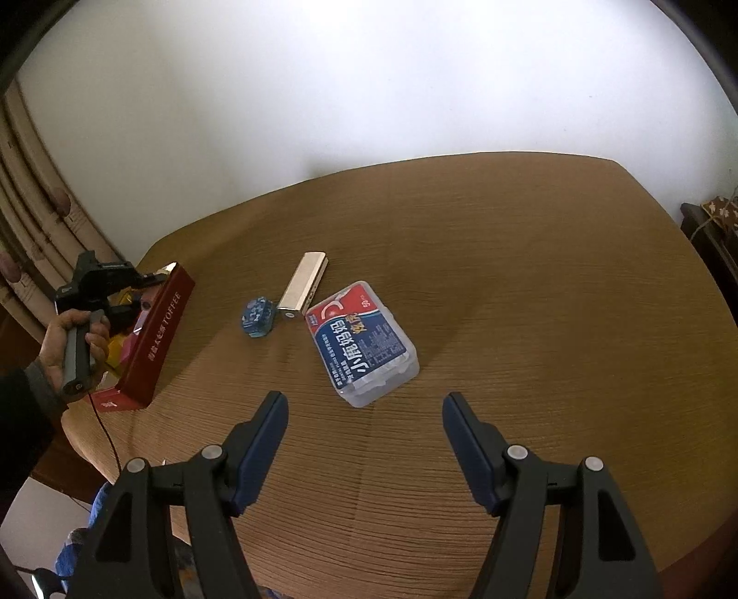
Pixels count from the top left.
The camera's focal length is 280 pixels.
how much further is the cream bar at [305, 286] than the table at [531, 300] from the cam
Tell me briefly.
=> 8.0 cm more distance.
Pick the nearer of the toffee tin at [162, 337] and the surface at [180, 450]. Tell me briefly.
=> The surface at [180, 450].
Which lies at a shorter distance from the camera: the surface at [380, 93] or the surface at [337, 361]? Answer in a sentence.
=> The surface at [337, 361] is closer to the camera.
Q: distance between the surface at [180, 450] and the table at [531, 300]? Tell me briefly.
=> roughly 39.0 cm
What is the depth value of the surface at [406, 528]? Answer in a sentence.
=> That's 15.4 cm.
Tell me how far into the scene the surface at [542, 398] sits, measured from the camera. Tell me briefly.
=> 17.6 cm from the camera.
